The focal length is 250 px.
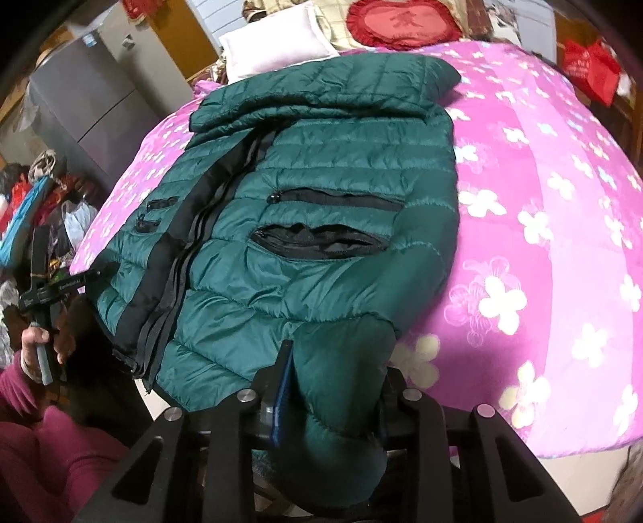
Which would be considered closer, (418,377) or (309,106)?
(418,377)

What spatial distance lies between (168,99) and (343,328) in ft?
7.059

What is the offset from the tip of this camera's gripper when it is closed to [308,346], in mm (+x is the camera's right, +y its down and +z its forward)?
(-7, -10, -25)

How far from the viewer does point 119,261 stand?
0.271 m

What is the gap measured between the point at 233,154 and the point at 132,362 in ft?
0.857

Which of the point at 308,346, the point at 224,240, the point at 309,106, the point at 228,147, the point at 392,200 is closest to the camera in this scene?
the point at 308,346

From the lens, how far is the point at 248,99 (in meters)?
0.265

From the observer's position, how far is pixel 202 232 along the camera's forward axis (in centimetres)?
21.2

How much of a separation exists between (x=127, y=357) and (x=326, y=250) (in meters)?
0.224

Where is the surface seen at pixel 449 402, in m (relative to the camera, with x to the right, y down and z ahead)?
(0.078, 0.072, 0.126)

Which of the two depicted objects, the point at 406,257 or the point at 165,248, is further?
the point at 165,248

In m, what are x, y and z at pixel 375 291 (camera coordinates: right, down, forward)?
(0.025, 0.003, 0.116)

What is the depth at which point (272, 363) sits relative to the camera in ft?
0.441

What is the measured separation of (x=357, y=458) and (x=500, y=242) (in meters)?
0.179

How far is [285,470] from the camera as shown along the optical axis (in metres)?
0.078

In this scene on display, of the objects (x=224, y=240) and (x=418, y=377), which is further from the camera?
(x=224, y=240)

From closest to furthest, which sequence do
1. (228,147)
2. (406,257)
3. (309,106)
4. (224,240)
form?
(406,257), (224,240), (309,106), (228,147)

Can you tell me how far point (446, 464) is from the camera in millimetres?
44

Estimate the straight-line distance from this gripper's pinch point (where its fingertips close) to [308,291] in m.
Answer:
0.038

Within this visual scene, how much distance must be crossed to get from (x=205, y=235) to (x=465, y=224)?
0.229 metres

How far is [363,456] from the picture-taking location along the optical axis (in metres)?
0.078

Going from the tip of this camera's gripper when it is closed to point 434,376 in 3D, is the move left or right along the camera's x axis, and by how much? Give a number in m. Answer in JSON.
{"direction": "right", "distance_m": 0.068}

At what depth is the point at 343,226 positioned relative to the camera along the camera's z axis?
171 mm

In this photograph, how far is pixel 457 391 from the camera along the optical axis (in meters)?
0.126

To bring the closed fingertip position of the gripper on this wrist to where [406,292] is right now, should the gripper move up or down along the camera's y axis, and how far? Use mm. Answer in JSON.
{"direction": "up", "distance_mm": 33}

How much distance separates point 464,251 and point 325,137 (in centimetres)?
18.8

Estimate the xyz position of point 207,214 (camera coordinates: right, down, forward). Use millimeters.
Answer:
(-116, -71, 221)
